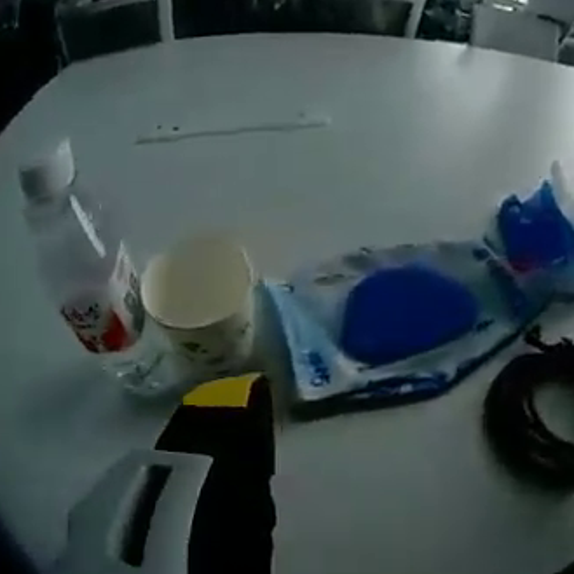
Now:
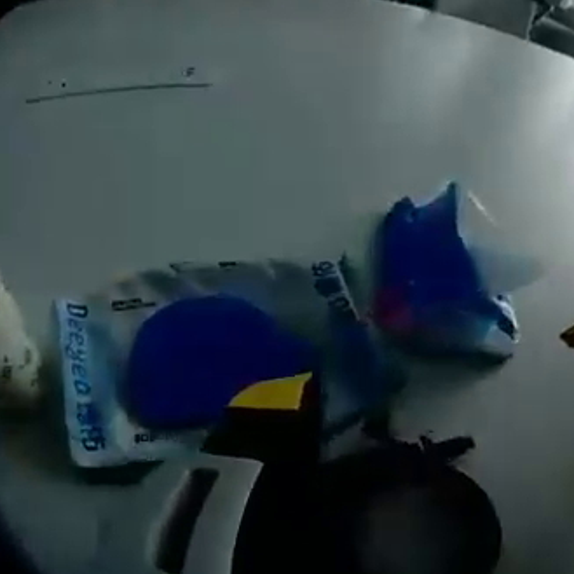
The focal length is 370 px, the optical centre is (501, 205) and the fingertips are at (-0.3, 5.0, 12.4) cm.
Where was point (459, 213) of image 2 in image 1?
[558, 201]
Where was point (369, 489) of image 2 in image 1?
[534, 379]
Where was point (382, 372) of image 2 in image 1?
[532, 303]
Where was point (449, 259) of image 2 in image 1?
[556, 231]
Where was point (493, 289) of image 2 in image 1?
out of view
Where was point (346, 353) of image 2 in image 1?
[503, 296]
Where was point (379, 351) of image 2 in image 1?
[527, 291]
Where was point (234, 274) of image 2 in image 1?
[413, 252]
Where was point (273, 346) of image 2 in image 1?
[455, 297]
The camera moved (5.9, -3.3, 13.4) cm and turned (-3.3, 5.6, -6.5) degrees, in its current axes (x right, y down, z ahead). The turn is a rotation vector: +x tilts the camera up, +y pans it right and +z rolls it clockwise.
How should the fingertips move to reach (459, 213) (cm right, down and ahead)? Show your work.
Match in image 1: (558, 201)
Lens distortion: small
With the camera's turn undone = (558, 201) rotated by (3.3, -5.6, 6.5) degrees = (523, 184)
Disparity in x = 523 - 459 = 64 px
Pixels from centre = 523 - 501 = 22 px
Depth = (focal length * move right - pixels from centre * move ahead) / disparity = (370 * 5.9 - 22 * 13.4) / 64 = (2183 - 294.8) / 64 = 1888.2 / 64 = 29.5 cm
Right of the camera = (x - centre x) * depth / focal length = (459 - 501) * 29.5 / 370 = -3.3 cm
Down from the camera = (y - centre y) * depth / focal length = (213 - 205) * 29.5 / 370 = 0.6 cm
Offset = (right, down, depth) - fingertips = (-3.3, 0.6, 29.5) - (-0.3, 5.0, 12.4) = (-3.0, -4.4, 17.1) cm
Is that point where the fingertips would close? no
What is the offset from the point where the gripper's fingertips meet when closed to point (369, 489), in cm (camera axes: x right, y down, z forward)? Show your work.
Match in image 1: (534, 379)
Lens distortion: too large to triangulate
Estimated depth: about 15.4 cm
Right of the camera: about -7.5 cm
Down from the camera: about 16.1 cm
Offset = (right, down, depth) - fingertips = (-7.5, 16.1, 15.4) - (-0.3, 5.0, 12.4) = (-7.2, 11.1, 3.0) cm
Is that point where the fingertips would close? no
